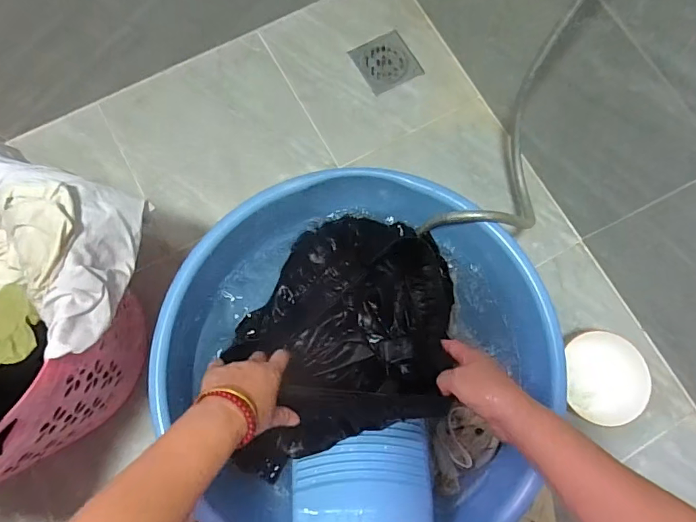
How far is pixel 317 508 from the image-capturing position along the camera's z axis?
0.504 metres

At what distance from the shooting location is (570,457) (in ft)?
1.112

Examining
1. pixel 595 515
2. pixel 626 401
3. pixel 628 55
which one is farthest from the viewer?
pixel 626 401

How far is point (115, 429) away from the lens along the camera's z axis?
70.2 cm

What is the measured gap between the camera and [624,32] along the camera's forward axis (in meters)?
0.504

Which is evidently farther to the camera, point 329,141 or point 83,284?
point 329,141

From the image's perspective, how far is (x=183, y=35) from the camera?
2.621 feet

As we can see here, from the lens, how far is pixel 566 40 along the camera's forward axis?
572 millimetres

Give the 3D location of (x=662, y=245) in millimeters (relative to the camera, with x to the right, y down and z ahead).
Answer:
(418, -21, 606)

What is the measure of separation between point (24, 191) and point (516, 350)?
589 millimetres

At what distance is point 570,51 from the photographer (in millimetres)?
578

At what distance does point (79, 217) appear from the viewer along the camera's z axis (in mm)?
446

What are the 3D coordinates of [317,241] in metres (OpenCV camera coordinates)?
(-0.041, -0.027, 0.629)

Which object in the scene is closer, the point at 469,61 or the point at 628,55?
the point at 628,55

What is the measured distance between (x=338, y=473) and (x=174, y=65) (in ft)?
2.410

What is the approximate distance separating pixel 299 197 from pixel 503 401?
38.3cm

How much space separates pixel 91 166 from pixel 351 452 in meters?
0.629

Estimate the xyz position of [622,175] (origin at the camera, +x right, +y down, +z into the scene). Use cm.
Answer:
(37.1, -11.5, 61.6)

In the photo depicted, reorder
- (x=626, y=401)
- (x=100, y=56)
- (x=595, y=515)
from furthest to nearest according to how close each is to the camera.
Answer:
(x=100, y=56) > (x=626, y=401) > (x=595, y=515)

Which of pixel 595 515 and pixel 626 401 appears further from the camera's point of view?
pixel 626 401

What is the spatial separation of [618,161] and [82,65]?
0.809 m

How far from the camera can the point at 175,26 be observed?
0.778m

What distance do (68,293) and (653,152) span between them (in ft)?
2.178
